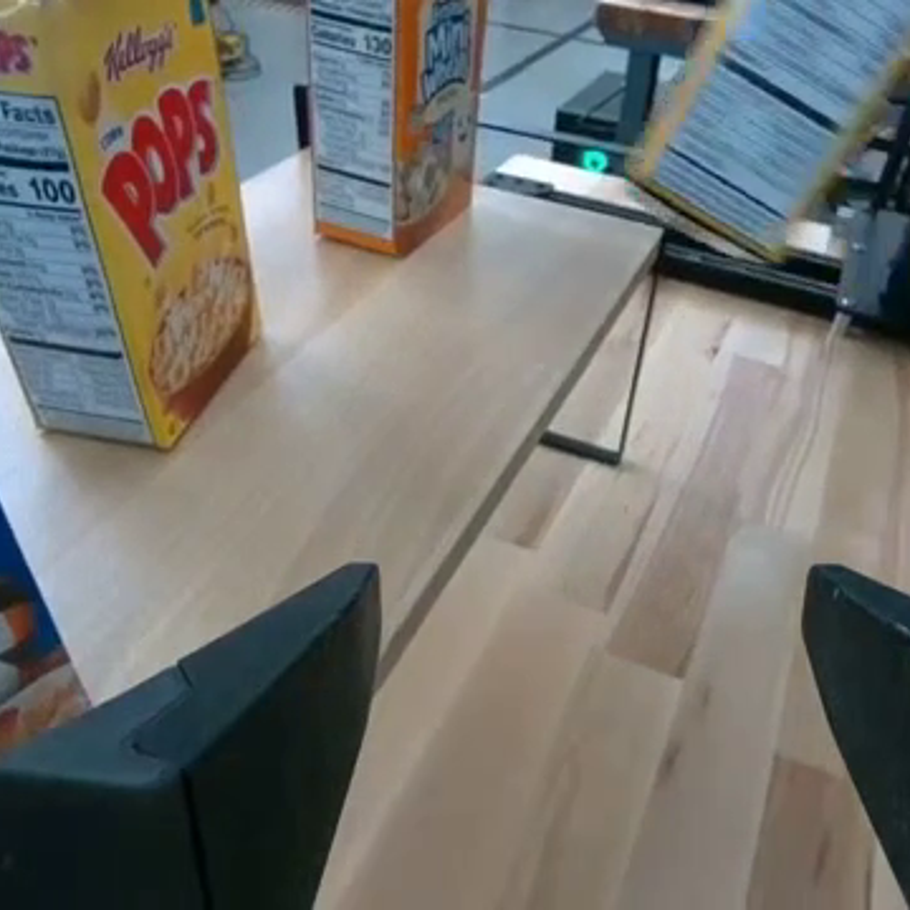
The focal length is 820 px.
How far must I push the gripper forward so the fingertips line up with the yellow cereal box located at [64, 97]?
It's 3.8 inches.
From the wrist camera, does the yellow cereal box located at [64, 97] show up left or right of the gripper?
Left for the yellow cereal box located at [64, 97].
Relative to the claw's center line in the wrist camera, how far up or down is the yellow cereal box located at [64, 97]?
A correction of 2.7 inches up.
